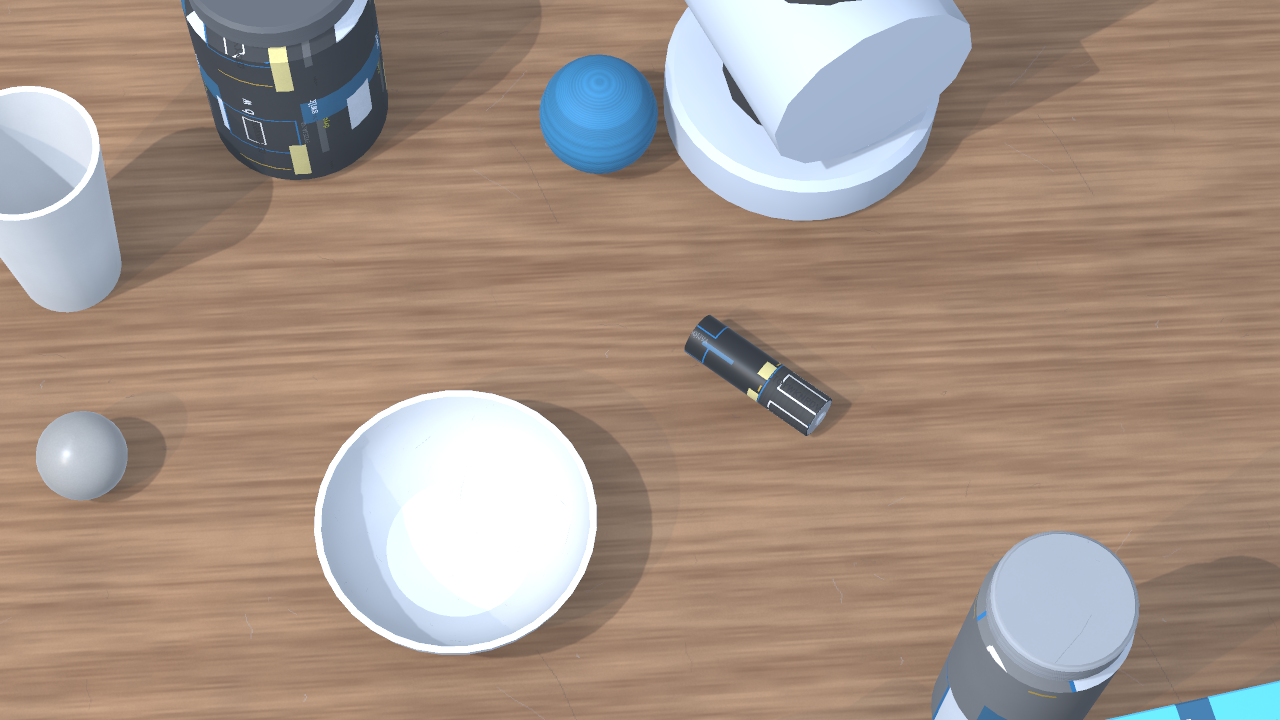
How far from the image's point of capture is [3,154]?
3.304 ft

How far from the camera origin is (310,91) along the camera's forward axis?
3.322ft

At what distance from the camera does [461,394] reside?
995mm

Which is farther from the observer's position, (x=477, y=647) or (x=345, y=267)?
(x=345, y=267)

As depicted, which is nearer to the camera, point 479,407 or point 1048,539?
point 1048,539

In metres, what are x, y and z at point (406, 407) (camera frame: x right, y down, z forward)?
(-0.103, 0.021, 0.992)

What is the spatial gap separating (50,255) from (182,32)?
17.9cm

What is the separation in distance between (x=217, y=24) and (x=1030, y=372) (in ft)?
1.326

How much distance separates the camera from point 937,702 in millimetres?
956

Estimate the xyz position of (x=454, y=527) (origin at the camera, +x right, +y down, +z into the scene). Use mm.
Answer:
(-83, 75, 1005)

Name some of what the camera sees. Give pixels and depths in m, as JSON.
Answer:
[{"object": "bowl", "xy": [455, 522], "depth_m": 1.006}, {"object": "cup", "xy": [38, 175], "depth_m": 1.030}]

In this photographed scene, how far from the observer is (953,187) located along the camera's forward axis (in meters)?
1.092

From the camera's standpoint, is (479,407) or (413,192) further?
(413,192)

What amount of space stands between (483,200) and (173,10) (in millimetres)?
192

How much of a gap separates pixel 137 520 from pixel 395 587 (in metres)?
0.122

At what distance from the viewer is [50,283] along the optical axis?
3.340 ft

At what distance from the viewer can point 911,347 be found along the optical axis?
105.4 centimetres

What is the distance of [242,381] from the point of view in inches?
40.89
